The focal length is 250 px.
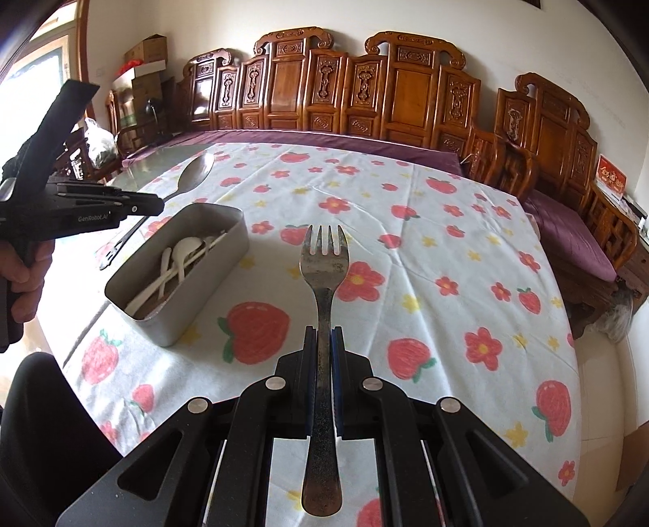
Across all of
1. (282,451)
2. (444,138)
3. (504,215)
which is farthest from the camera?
(444,138)

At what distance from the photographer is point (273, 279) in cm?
31.3

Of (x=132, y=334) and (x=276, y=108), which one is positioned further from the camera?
(x=276, y=108)

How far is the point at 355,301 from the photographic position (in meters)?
0.289

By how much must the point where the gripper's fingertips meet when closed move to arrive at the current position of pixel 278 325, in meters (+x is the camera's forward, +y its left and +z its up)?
(0.136, 0.050, -0.020)

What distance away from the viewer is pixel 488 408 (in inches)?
7.43

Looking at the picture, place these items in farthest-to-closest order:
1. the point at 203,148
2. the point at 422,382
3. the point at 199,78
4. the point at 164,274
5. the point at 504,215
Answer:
the point at 199,78 > the point at 203,148 > the point at 504,215 > the point at 164,274 > the point at 422,382

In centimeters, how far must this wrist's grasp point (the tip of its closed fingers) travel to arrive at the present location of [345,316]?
14.8

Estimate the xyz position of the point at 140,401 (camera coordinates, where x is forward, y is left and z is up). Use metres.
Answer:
(0.187, 0.195, -0.137)

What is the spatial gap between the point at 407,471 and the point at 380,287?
10.54 inches

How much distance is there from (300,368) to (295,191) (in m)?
0.435

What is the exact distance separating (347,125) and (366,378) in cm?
136.0

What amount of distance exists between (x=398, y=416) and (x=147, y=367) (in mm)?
276

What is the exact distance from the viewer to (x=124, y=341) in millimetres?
235

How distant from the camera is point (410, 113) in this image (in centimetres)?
100.7

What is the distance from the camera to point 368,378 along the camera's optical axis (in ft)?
0.277

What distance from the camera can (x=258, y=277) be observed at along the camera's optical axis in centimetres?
31.5

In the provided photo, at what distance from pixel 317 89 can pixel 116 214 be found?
1.374 m

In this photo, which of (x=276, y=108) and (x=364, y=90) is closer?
(x=364, y=90)

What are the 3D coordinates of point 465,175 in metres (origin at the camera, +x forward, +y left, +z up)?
(0.873, -0.602, 0.413)

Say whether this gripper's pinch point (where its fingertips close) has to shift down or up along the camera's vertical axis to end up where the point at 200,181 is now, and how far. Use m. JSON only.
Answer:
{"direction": "up", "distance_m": 0.130}

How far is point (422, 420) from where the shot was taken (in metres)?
0.066

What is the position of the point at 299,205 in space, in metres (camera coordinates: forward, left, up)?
(0.435, 0.042, 0.121)

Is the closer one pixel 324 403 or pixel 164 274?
pixel 324 403

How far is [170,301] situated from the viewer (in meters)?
0.221

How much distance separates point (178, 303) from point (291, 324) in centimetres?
12.6

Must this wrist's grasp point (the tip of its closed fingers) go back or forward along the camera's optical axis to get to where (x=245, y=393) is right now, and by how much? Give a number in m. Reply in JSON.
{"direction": "back", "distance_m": 0.057}
